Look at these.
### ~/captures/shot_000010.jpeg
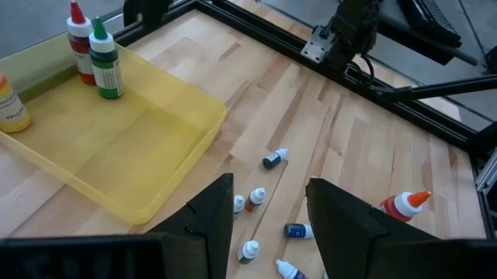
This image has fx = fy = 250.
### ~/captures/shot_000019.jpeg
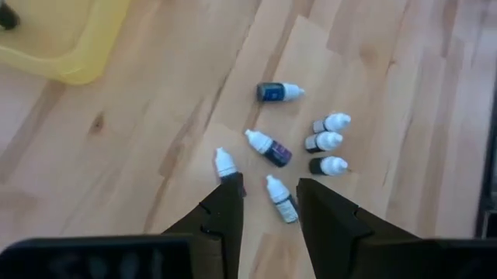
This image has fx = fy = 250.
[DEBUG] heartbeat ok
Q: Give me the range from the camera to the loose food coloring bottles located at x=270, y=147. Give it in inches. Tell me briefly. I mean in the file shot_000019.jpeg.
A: I'd estimate 9.2 inches.
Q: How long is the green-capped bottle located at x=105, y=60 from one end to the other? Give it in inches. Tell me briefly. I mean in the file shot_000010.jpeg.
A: It's about 4.6 inches long.
